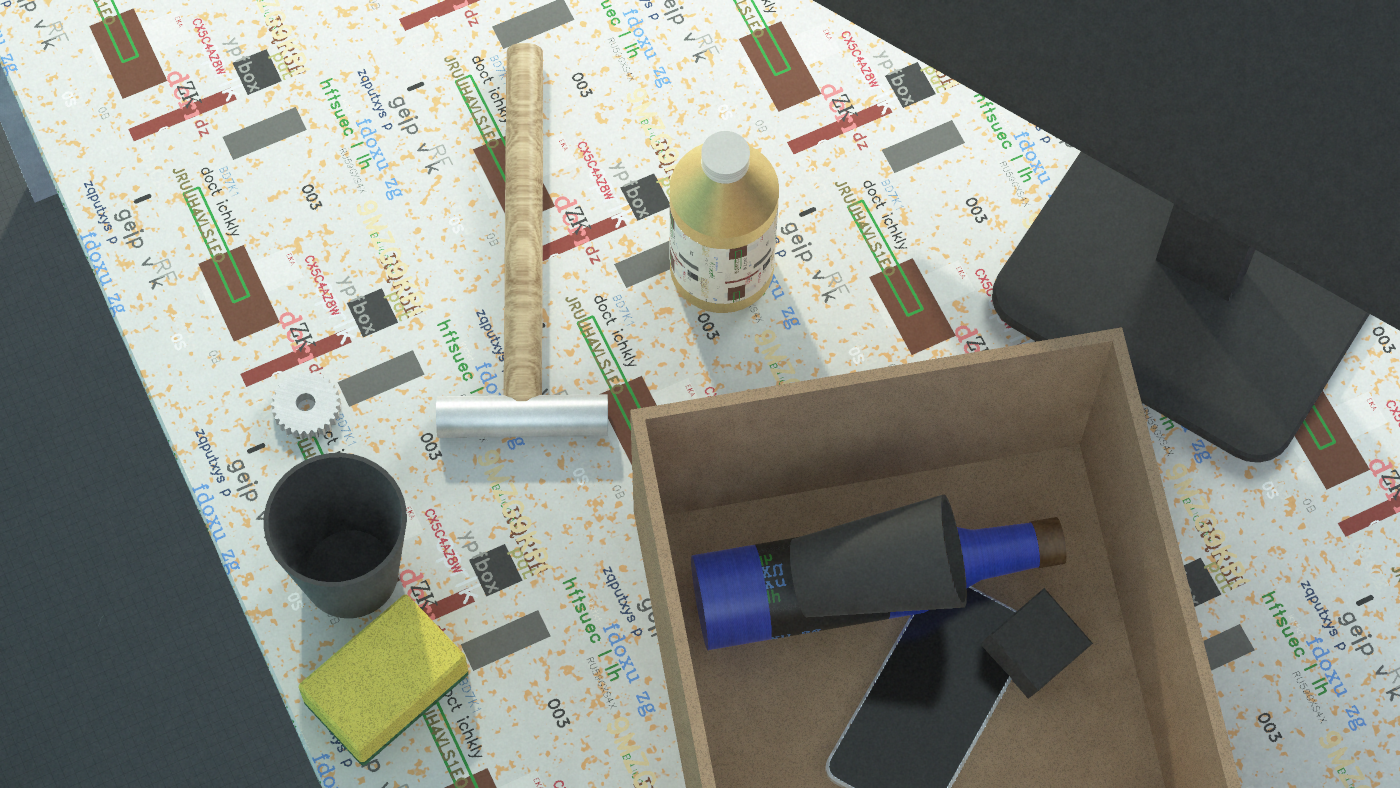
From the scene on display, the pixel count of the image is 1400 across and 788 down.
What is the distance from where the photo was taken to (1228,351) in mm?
2064

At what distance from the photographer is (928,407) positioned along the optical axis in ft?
6.35

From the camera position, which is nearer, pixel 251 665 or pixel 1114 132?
pixel 1114 132

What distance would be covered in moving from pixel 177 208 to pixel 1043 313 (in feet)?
1.91

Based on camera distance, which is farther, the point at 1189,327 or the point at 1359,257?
the point at 1189,327

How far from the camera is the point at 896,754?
6.413 feet

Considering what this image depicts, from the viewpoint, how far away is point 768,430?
1922mm

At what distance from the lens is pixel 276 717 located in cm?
290.1

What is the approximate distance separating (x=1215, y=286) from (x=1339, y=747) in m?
0.31

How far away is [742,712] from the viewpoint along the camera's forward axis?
1.97 metres

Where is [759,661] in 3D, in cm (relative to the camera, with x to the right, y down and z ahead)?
(3.7, 16.9, 198.6)

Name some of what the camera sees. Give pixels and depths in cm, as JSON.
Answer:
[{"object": "cup", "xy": [882, 563], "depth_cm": 187.7}, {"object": "sponge", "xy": [384, 679], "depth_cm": 194.6}]

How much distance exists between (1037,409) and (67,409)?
4.353 ft

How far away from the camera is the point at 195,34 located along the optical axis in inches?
85.08

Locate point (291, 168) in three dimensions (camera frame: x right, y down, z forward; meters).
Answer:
(-0.275, -0.152, 2.122)

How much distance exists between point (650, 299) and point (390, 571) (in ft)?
0.91

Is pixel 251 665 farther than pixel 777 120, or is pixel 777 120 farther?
pixel 251 665

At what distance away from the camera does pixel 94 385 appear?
3029 millimetres
